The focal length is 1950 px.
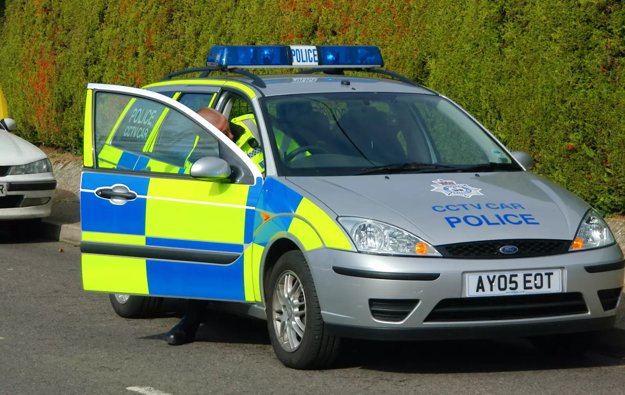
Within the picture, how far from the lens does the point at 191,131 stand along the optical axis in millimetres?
11924

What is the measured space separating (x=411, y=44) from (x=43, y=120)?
18.5 metres

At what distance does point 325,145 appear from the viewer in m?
11.4

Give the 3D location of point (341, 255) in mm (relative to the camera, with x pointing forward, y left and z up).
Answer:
(9608, -142, -286)

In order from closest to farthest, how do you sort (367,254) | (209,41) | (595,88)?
1. (367,254)
2. (595,88)
3. (209,41)

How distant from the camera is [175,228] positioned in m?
11.4

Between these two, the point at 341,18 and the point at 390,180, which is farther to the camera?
the point at 341,18

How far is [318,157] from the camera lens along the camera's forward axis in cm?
1122

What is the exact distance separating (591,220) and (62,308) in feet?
17.8

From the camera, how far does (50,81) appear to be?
37029 millimetres

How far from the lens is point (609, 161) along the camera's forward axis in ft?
53.5

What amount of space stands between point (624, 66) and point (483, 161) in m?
4.26

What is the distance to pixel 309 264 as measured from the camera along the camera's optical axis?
32.6 feet

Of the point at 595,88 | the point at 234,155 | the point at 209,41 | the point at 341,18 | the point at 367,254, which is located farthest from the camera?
the point at 209,41

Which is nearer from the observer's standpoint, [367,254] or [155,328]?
[367,254]

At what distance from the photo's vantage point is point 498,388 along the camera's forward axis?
32.2 ft

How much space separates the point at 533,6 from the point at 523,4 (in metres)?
0.35

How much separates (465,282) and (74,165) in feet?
77.5

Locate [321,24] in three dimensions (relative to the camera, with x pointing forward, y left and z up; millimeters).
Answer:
(22694, -103, 2021)

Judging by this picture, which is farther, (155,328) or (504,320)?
(155,328)

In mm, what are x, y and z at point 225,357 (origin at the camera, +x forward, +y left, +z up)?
(11316, 508, -933)

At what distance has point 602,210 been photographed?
17.0 metres

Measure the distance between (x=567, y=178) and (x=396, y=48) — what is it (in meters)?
4.02
